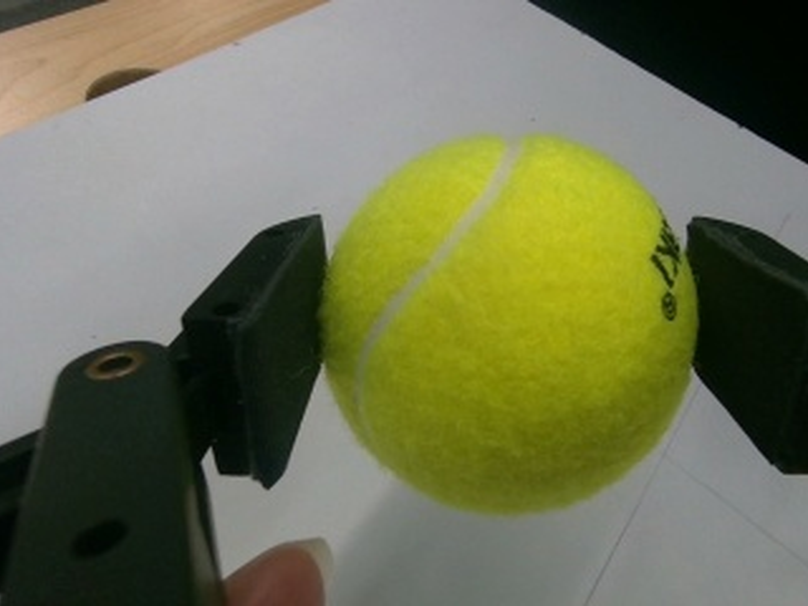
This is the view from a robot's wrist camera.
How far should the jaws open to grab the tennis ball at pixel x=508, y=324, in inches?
2.6

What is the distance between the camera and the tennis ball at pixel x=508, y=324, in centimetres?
8.3

